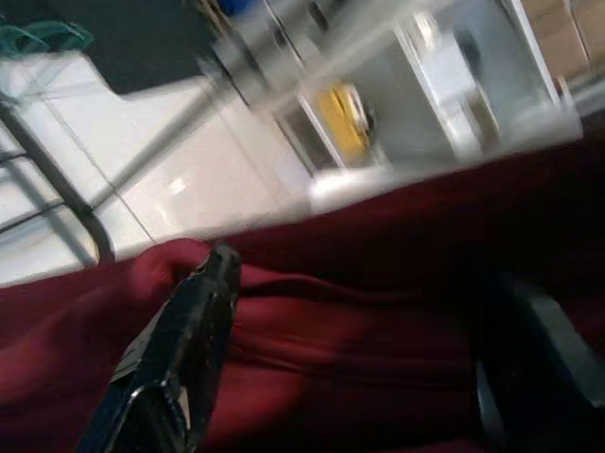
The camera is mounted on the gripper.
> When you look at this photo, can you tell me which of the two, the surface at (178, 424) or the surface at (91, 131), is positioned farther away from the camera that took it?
the surface at (91, 131)
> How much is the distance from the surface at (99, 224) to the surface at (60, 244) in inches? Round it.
roughly 5 inches
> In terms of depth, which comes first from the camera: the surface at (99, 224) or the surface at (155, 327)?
the surface at (155, 327)
